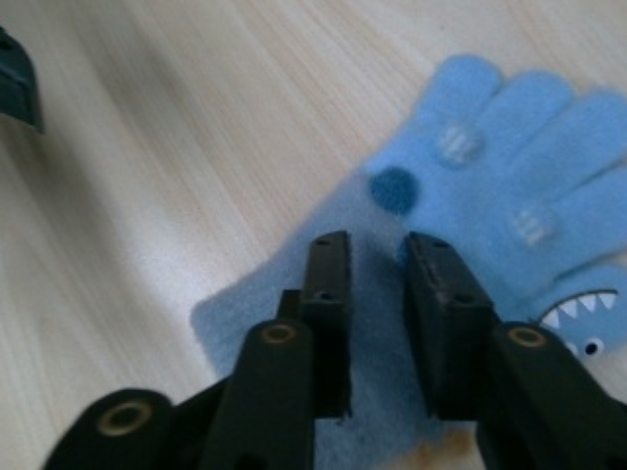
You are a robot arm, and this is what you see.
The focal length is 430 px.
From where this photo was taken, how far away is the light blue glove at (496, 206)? 11.8 cm.
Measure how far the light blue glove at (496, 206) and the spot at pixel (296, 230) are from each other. 6.1 cm.
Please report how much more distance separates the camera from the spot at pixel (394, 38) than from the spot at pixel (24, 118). 3.0 cm.
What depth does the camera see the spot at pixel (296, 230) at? 13.9 cm.
